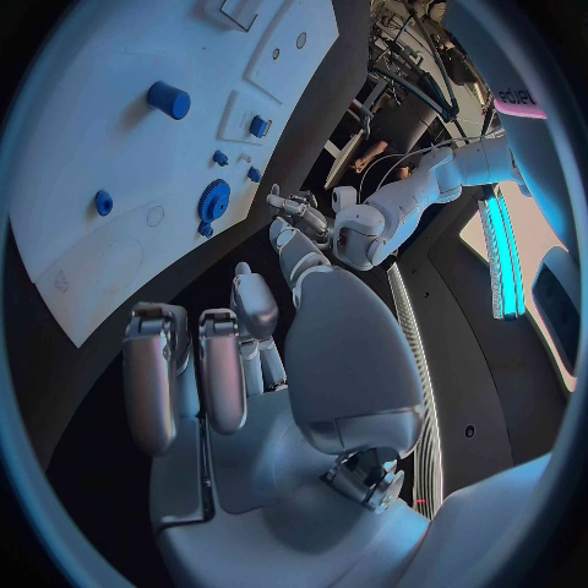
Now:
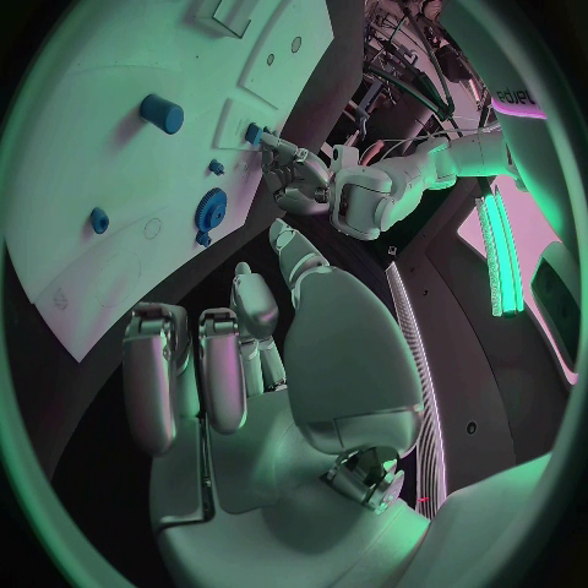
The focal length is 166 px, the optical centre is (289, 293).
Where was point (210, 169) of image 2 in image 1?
[213, 160]
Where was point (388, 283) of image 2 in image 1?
[390, 284]
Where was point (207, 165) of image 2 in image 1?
[211, 156]
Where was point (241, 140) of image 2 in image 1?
[245, 132]
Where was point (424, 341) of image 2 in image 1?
[424, 343]
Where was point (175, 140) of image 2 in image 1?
[181, 128]
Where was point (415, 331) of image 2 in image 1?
[416, 332]
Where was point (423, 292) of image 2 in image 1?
[424, 294]
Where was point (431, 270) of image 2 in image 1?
[433, 272]
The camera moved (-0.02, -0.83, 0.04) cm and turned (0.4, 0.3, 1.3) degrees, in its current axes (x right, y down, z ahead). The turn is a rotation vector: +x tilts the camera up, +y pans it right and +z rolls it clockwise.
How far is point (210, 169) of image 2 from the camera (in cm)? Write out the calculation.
Same point in image 1: (213, 160)
Lens distortion: too large to triangulate
Depth by eye ~ 18.0 cm
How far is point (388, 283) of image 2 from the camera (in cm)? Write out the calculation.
Same point in image 1: (390, 284)
Lens distortion: too large to triangulate
Depth by eye ~ 266.0 cm
